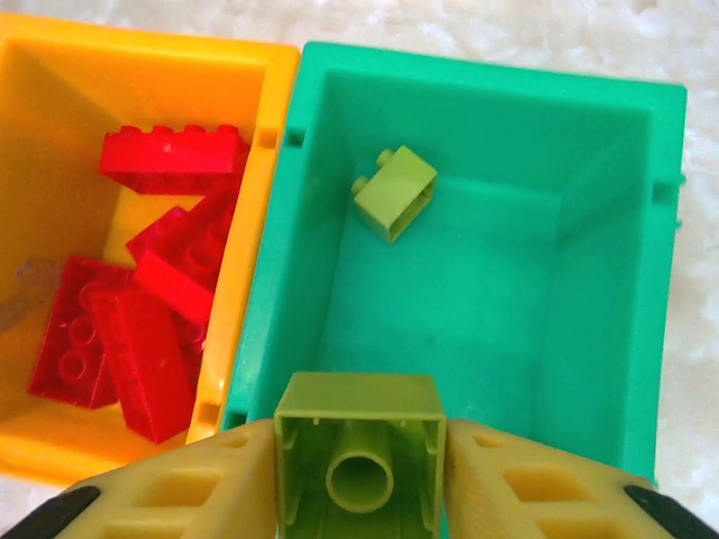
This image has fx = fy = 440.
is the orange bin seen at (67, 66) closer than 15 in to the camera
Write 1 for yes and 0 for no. 1
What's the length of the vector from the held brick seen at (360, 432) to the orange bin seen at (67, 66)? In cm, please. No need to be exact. 18 cm
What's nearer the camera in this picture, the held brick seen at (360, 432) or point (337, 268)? The held brick seen at (360, 432)
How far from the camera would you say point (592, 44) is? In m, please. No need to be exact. 0.22 m
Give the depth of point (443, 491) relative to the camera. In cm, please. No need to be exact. 9 cm
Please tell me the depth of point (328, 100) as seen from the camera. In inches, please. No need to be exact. 6 in
